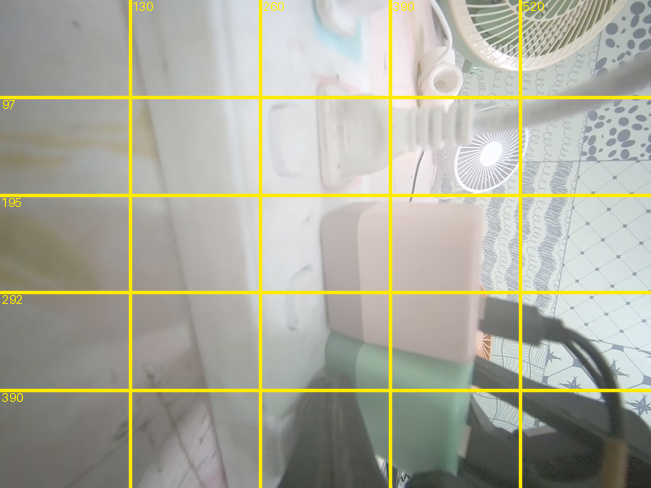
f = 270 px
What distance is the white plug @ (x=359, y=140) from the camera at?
roughly 8.1 centimetres

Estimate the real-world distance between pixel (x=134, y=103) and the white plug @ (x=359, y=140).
roughly 5.7 centimetres

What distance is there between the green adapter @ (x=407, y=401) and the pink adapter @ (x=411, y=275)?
roughly 3.8 centimetres

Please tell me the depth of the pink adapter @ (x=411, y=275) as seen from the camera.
roughly 7.7 centimetres

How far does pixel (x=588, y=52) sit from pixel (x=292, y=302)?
roughly 79.1 centimetres

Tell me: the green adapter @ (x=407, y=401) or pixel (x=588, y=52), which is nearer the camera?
the green adapter @ (x=407, y=401)

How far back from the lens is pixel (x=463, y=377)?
roughly 8.2 centimetres

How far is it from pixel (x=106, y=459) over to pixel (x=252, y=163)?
roughly 7.7 centimetres

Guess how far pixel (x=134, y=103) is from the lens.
roughly 6.3 centimetres

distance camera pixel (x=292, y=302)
roughly 7.7 centimetres

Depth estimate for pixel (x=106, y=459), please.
roughly 7.0 centimetres

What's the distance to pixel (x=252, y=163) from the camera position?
roughly 6.0 centimetres

